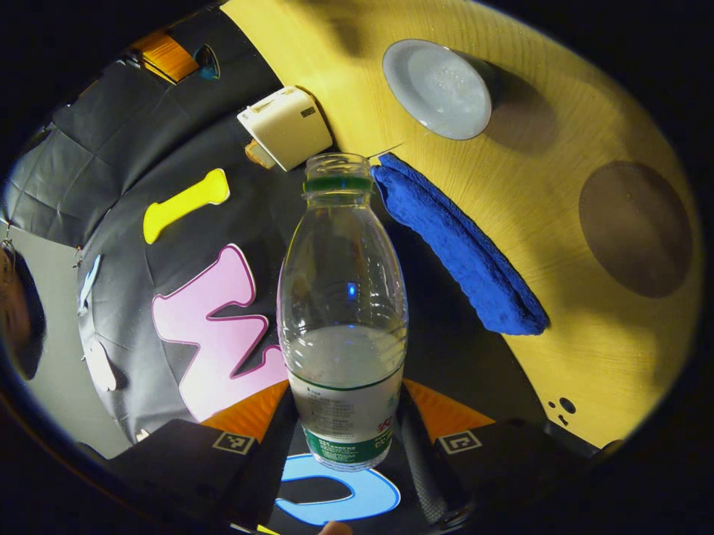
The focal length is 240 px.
**Question:** Are the camera and the surface at (214, 122) separated by more than 110 centimetres? Return a boolean.
**Answer:** false

**Question:** At what distance from the camera does the surface at (254, 124) appear?
**Answer:** approximately 37.0 centimetres

**Question:** Out of the surface at (487, 390) and the surface at (262, 270), which one is the farther away?
**Answer:** the surface at (262, 270)

**Question:** How far off is the surface at (164, 356) from whoever took this picture?
**Answer:** approximately 37.2 centimetres

**Question:** What's the distance to the surface at (178, 230) from the camera position?
**Answer:** approximately 48.6 centimetres

